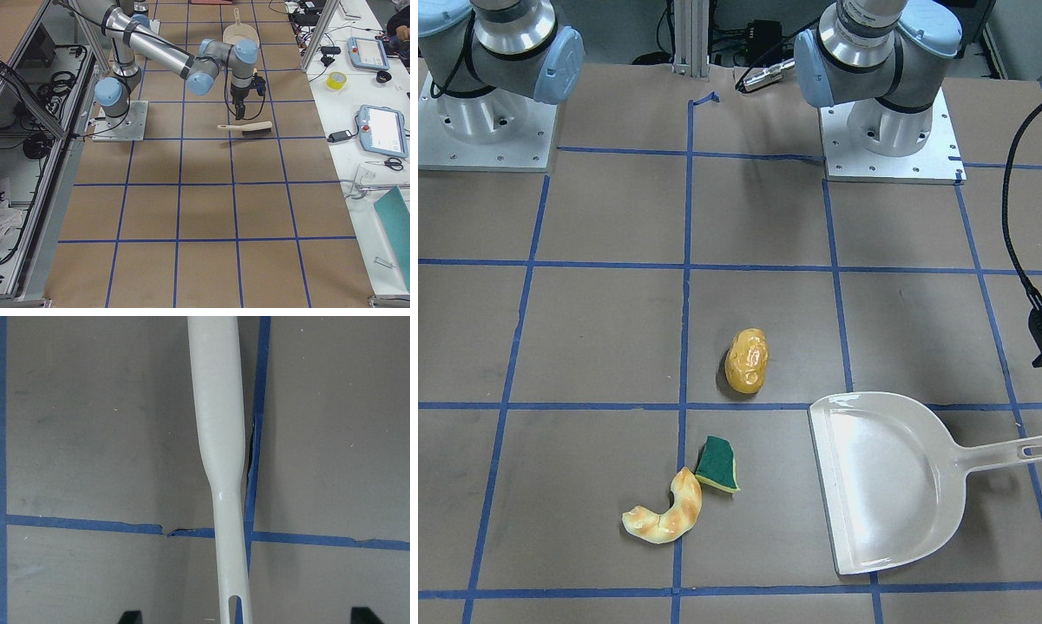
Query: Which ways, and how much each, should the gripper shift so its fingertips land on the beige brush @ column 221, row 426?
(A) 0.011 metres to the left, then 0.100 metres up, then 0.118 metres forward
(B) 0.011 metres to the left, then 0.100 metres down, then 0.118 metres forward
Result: (A) 0.011 metres to the left, then 0.100 metres up, then 0.118 metres forward
